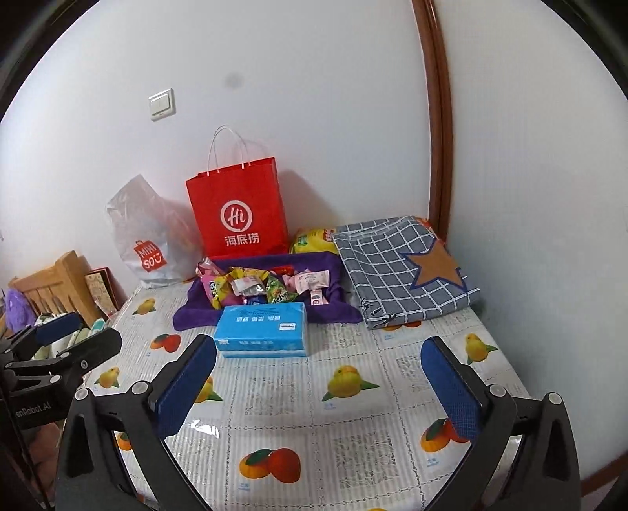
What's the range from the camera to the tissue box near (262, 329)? 376 millimeters
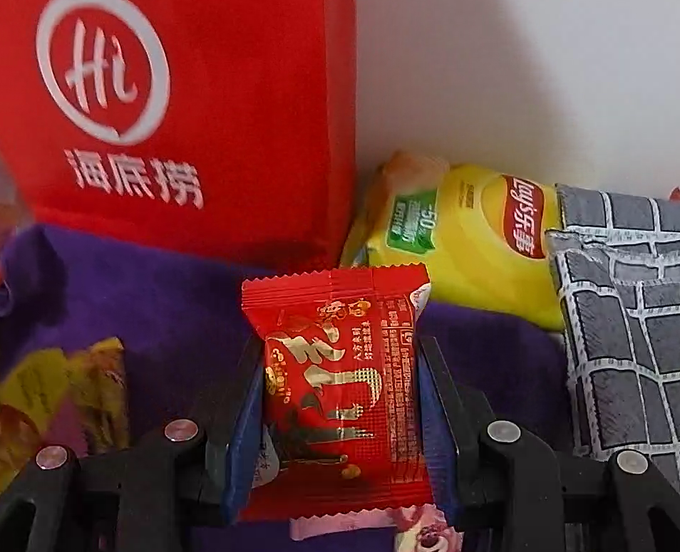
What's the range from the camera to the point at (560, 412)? 196 millimeters
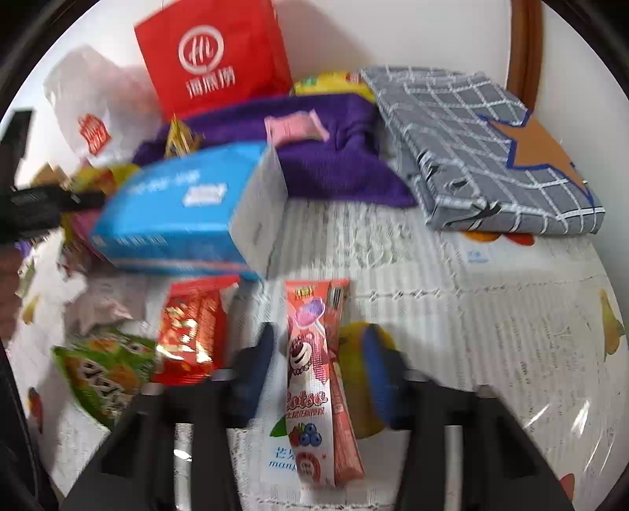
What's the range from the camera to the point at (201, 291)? 133 millimeters
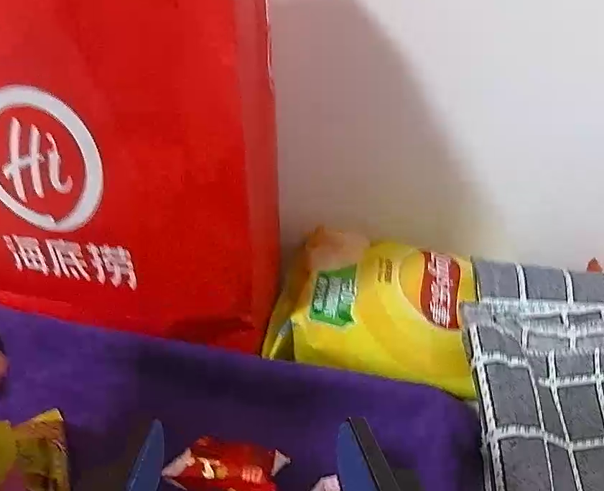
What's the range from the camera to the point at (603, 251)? 329 millimeters
